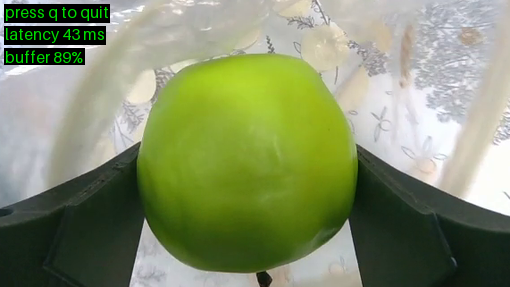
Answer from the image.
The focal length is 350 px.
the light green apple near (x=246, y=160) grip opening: 0.070 meters
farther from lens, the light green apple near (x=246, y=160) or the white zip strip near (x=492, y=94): the white zip strip
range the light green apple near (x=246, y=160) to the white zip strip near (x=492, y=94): 0.168 meters
